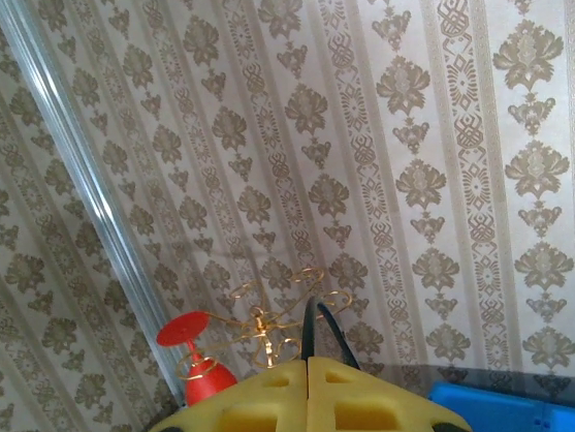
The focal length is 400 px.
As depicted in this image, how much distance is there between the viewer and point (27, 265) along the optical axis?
0.731m

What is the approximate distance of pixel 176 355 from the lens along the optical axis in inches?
37.81

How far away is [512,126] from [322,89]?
0.250 metres

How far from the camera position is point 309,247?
2.242 ft

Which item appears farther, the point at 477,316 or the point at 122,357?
the point at 122,357

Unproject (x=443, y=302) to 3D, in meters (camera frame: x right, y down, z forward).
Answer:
(0.241, 0.133, 0.610)

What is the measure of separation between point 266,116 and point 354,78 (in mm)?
150

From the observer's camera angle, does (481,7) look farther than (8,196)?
No

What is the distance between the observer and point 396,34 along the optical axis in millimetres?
497

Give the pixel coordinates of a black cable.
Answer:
(310,331)

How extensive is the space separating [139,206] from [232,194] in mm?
237

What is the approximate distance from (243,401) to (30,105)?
87.0 centimetres

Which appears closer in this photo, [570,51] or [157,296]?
[570,51]

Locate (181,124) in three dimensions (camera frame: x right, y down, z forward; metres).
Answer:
(-0.182, -0.157, 0.702)

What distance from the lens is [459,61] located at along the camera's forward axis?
1.564 feet

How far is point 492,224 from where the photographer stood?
0.532 meters

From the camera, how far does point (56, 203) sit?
30.96 inches

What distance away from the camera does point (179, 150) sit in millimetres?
727
